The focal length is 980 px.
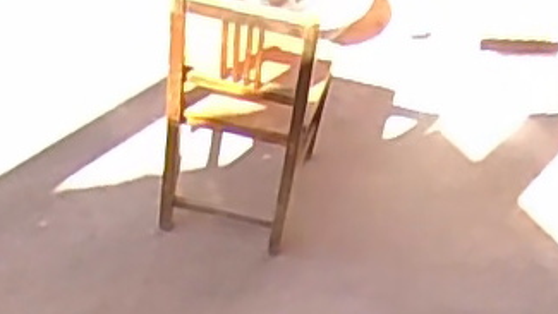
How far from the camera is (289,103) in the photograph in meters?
1.530

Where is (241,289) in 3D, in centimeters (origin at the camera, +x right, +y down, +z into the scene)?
(-6.4, 22.4, 167.5)

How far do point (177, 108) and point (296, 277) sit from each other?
358mm

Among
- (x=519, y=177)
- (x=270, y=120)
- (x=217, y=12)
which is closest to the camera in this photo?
(x=217, y=12)

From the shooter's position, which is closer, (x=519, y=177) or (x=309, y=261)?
(x=309, y=261)

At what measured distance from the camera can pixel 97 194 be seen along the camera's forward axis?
5.798 ft

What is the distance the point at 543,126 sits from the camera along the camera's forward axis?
80.04 inches

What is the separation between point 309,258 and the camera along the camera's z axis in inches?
66.69

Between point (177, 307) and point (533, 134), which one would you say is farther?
point (533, 134)

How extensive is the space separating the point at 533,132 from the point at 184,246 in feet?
2.551

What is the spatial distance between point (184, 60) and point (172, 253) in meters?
0.356

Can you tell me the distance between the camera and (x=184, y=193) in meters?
1.744

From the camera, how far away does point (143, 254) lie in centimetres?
167.6

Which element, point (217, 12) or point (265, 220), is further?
point (265, 220)

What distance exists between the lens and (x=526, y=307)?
1.652 m

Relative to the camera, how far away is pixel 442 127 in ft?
6.577

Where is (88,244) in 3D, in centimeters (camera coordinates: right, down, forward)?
(-32.4, 14.9, 166.5)

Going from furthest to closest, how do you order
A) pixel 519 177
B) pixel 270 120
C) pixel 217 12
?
pixel 519 177 → pixel 270 120 → pixel 217 12

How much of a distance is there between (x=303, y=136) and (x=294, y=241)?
7.85 inches

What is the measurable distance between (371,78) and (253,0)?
15.66 inches

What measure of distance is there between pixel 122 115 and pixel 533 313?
84.1cm

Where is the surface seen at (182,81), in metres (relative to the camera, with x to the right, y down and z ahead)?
(-0.152, -0.119, 1.546)

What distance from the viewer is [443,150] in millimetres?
1965
